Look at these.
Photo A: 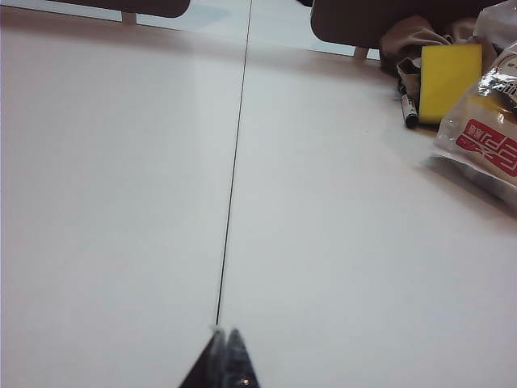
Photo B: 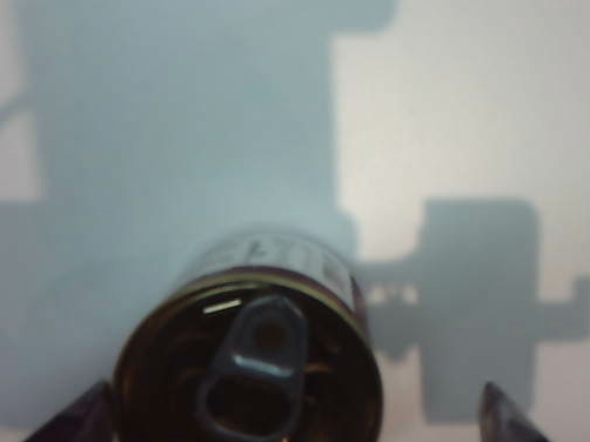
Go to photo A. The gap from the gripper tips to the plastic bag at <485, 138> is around 35.2 centimetres.
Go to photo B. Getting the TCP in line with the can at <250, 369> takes 0.9 centimetres left and 0.1 centimetres up.
